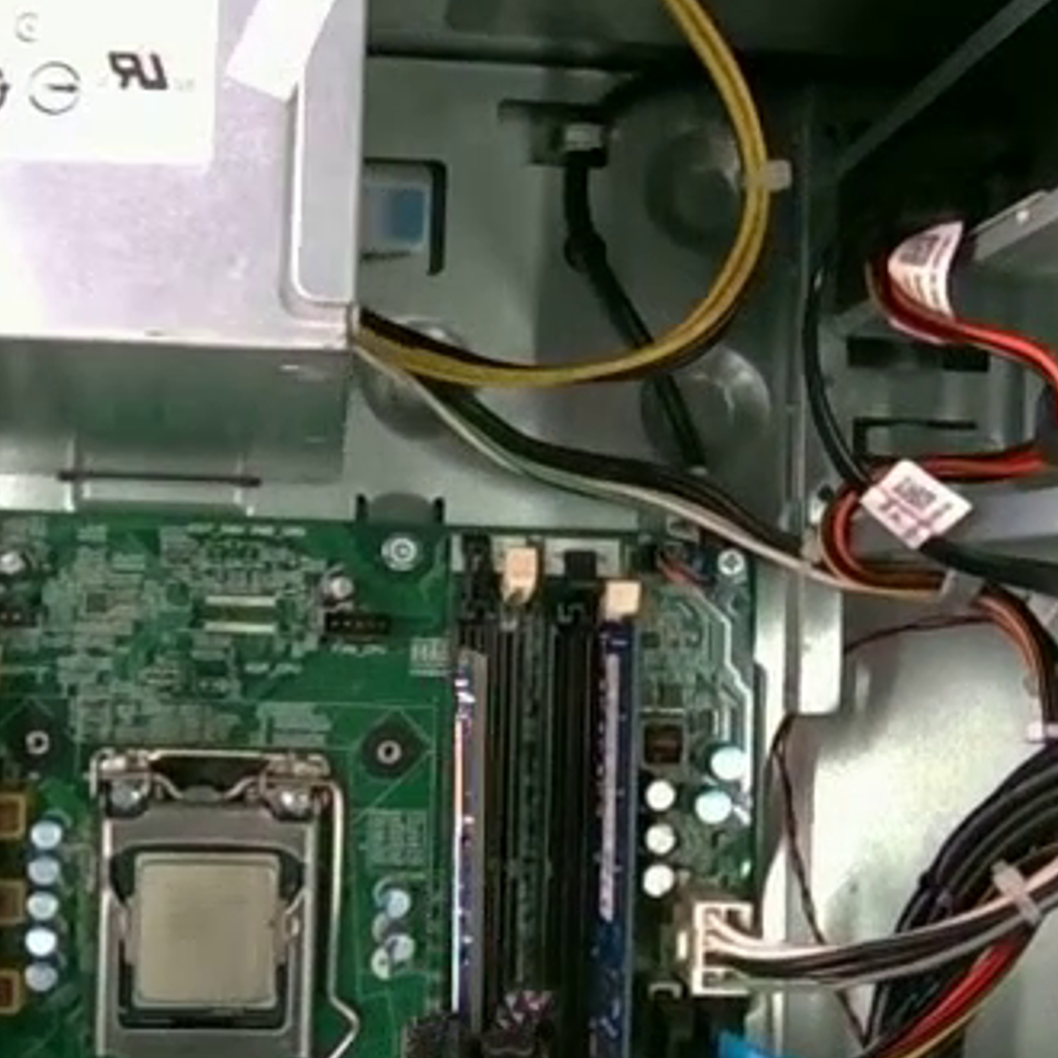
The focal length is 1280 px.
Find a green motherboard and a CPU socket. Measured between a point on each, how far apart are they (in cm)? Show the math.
Green motherboard: pixel (84, 819), depth ≈ 27.1 cm
CPU socket: pixel (213, 835), depth ≈ 26.8 cm
Offset in the image plane ≈ 2.8 cm
Depth offset = 27.1 - 26.8 = 0.3 cm
Distance = √(offset in the image plane² + depth offset²) = √(2.8² + 0.3²) = 2.8 cm
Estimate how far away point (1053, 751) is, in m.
0.233
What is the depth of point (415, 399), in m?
0.288
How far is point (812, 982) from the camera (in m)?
0.240
